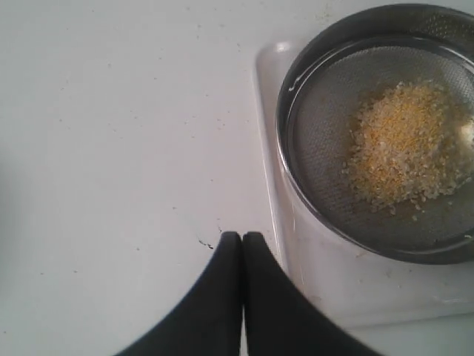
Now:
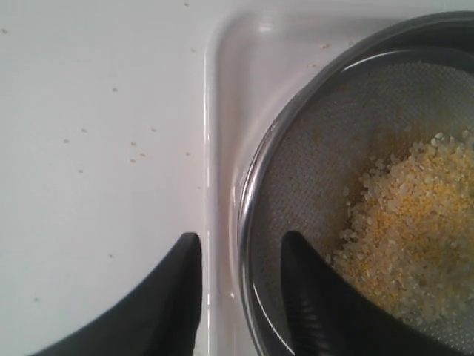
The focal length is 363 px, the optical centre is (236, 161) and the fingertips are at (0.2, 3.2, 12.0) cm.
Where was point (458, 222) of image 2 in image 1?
[419, 119]
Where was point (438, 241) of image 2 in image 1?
[410, 133]
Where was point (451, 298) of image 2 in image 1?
[439, 176]
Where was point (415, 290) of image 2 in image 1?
[408, 172]
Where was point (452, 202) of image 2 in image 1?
[413, 110]
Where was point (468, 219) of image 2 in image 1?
[426, 116]
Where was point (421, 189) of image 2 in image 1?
[394, 110]
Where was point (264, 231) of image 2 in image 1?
[300, 158]
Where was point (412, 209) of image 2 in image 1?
[389, 121]
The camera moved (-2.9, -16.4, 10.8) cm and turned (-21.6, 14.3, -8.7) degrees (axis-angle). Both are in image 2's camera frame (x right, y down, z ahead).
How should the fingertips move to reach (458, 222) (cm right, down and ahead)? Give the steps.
Match in image 1: (419, 119)
Lens distortion: small
Without the rotation = (419, 119) rotated by (21.6, -14.3, 8.7) degrees = (343, 1)
Disparity in y = 1 − 222 = -221 px
Pixels from centre = 1 − 161 = -160 px
Depth = (focal length × move down − pixels from centre × move ahead) / disparity = (363 × (-16.4) − (-160) × 10.8) / (-221) = (-5953.2 − (-1728)) / (-221) = -4225.2 / (-221) = 19.1 cm
Right of the camera ≈ 11.5 cm
Down from the camera ≈ 3.1 cm
From the fingertips = (right, down, depth) − fingertips = (11.5, 3.1, 19.1) − (0.2, 3.2, 12.0) = (11.3, -0.1, 7.1) cm
Between the fingers? no
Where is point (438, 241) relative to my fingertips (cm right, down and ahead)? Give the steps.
Match in image 1: (410, 133)
Lens distortion: small
Without the rotation = (410, 133) rotated by (21.6, -14.3, 8.7) degrees = (331, 14)
Disparity in y = 14 − 241 = -227 px
Pixels from centre = 14 − 161 = -147 px
Depth = (focal length × move down − pixels from centre × move ahead) / disparity = (363 × (-16.4) − (-147) × 10.8) / (-227) = (-5953.2 − (-1587.6)) / (-227) = -4365.6 / (-227) = 19.2 cm
Right of the camera = (x − centre x) × depth / focal length = (438 − 236) × 19.2 / 363 = 10.7 cm
Down from the camera = (y − centre y) × depth / focal length = (241 − 161) × 19.2 / 363 = 4.2 cm
From the fingertips = (right, down, depth) − fingertips = (10.7, 4.2, 19.2) − (0.2, 3.2, 12.0) = (10.5, 1.0, 7.2) cm
Between the fingers? no
